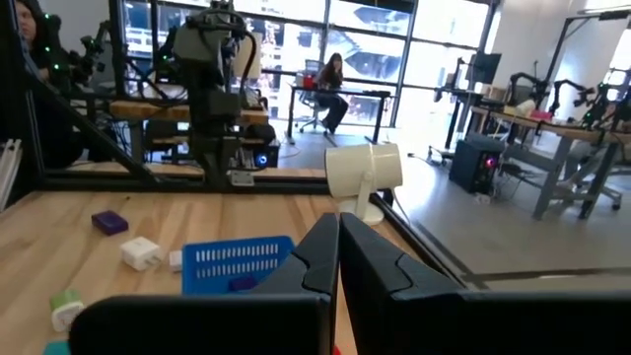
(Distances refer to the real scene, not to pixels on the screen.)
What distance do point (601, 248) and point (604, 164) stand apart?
96.3cm

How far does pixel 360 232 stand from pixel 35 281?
51.6cm

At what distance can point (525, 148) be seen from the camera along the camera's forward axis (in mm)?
3219

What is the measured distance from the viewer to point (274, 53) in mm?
4138

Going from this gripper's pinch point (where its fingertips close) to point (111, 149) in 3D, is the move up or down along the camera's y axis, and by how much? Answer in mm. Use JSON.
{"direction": "up", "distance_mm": 71}

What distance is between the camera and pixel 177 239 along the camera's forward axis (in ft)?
1.794

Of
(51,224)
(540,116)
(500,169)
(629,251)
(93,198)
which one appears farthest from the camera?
(500,169)

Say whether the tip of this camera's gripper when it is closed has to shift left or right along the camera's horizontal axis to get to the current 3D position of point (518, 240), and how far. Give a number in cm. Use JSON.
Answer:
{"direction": "right", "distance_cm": 162.5}

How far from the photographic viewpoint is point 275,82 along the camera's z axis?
4.177m

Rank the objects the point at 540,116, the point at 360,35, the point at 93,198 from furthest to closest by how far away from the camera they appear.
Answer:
the point at 360,35
the point at 540,116
the point at 93,198

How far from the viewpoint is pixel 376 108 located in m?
4.442

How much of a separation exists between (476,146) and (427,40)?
1873mm

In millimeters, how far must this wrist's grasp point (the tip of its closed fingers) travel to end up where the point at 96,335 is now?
82

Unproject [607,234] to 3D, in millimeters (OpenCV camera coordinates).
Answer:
(2627, 533, 2833)

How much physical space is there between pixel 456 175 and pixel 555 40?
1880mm

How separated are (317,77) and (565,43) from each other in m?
2.808

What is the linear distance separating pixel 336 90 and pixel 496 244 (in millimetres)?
2470

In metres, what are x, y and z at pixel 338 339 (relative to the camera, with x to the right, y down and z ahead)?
(0.031, 0.201, 0.389)

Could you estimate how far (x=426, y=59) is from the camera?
14.586 feet

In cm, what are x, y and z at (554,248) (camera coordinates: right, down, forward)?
(187.9, 58.0, 247.3)

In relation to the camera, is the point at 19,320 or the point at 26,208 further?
the point at 26,208

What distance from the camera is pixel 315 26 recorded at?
4.134m

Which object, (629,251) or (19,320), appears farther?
(629,251)

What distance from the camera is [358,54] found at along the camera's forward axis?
4306mm

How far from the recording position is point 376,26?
4251 mm

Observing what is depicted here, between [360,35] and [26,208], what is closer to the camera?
[26,208]

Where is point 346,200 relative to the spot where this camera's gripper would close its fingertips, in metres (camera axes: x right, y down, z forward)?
(0.067, 0.043, 0.653)
